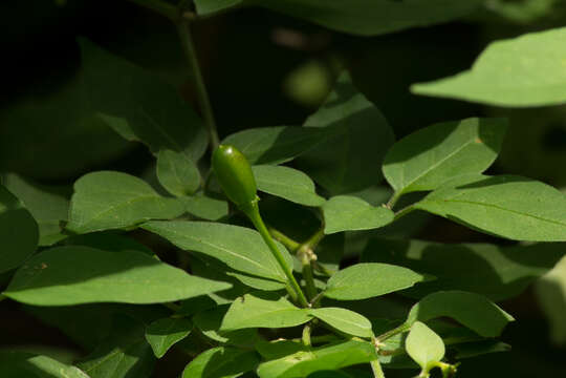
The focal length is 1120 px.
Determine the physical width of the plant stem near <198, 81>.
0.2 cm.
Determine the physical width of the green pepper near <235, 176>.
0.5 cm.
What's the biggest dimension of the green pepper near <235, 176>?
1.0 cm.
